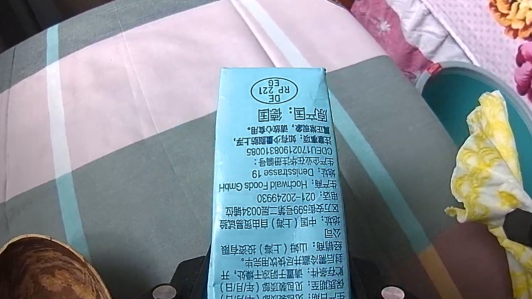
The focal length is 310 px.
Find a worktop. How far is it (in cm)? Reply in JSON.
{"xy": [109, 115], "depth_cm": 21.6}
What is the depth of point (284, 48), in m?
0.26
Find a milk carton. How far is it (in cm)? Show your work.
Position in the image: (280, 236)
Opposite edges: (210, 257), (347, 252)
Apparent size = √((347 − 210)² + (257 − 252)²) = 137 px
Real size ≈ 3.7 cm
Depth = focal length × real size / apparent size = 310 × 3.7 / 137 = 8.4 cm
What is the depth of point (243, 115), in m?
0.10
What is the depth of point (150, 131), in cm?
21.2
